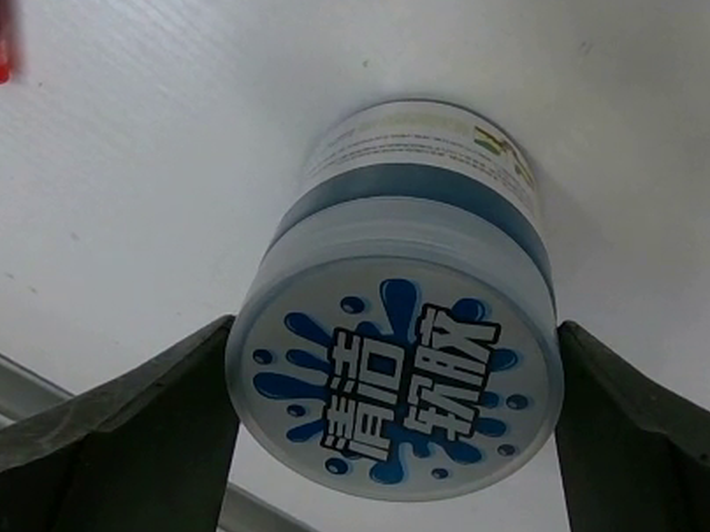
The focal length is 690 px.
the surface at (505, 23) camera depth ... 6 inches
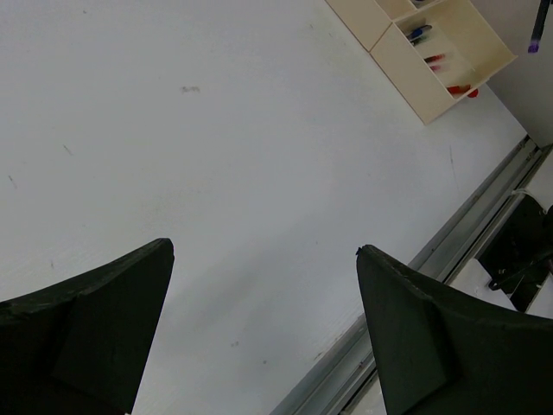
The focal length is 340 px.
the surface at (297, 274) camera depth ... 17 inches
